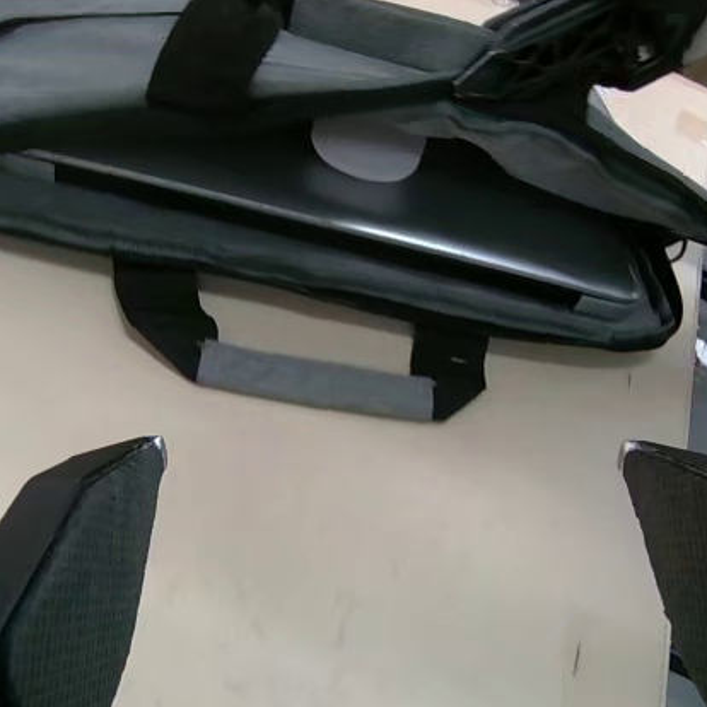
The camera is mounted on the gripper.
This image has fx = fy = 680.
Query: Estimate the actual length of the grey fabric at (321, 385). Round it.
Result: Around 9 cm
